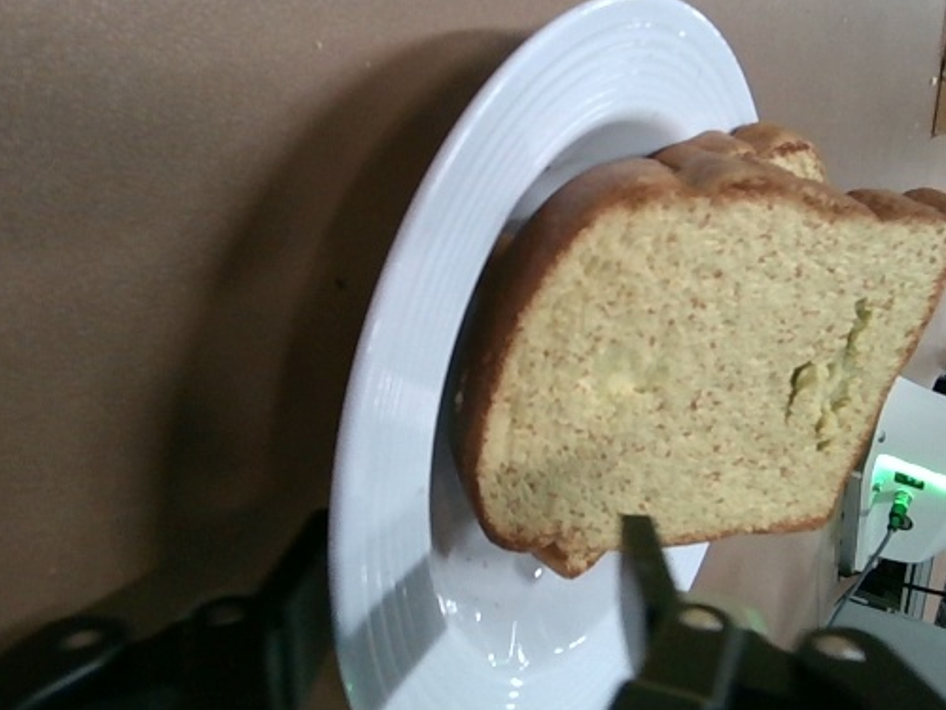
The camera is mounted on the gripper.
The gripper should steer clear of the plate at (462, 639). Does that mean moving down or up in the image?
Up.

Tell me the move, in the camera's own directions (left/right, up/down, forward/back), that brings the bread at (699, 324) to where the plate at (462, 639) is.
59 mm to the left, 79 mm down, 1 mm forward.

